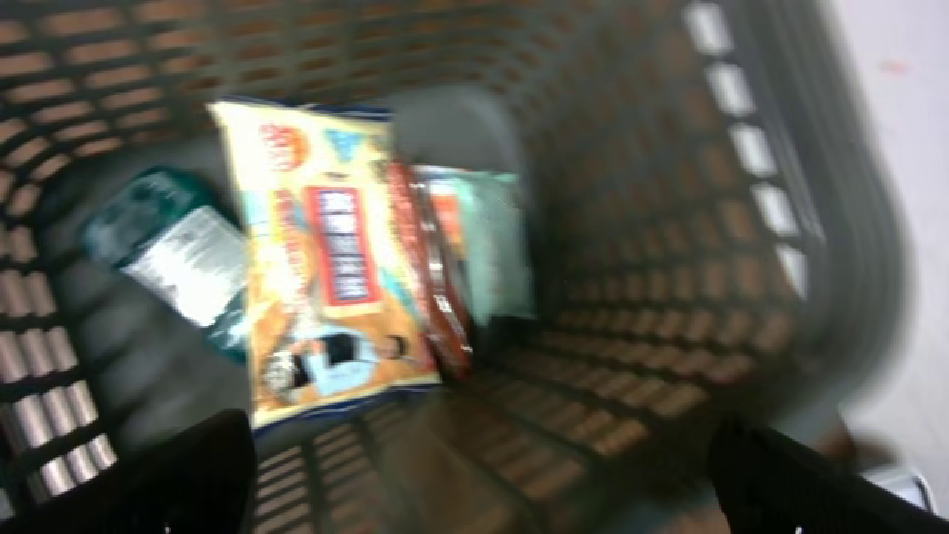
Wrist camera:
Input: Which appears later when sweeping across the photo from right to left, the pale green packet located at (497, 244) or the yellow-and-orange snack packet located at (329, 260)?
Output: the yellow-and-orange snack packet
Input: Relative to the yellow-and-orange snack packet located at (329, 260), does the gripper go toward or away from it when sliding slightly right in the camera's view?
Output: away from
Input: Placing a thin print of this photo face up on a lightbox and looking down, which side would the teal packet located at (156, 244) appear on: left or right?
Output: left
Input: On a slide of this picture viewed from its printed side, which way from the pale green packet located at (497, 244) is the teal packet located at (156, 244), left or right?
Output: left
